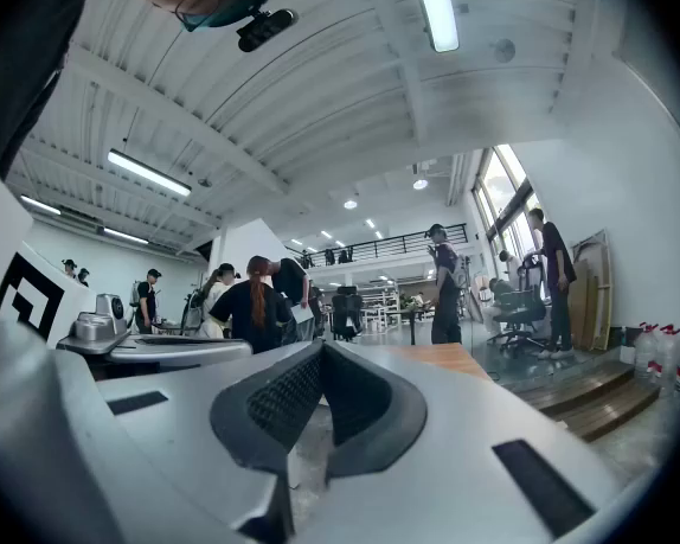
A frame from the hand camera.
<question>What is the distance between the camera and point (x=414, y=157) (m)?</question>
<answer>1.71</answer>
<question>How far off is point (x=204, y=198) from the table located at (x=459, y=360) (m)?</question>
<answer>3.82</answer>
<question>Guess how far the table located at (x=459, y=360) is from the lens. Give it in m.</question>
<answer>0.92</answer>
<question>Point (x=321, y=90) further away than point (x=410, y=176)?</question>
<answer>nope</answer>
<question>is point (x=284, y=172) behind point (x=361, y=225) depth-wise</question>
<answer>nope</answer>
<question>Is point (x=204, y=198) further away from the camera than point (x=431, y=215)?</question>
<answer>nope</answer>
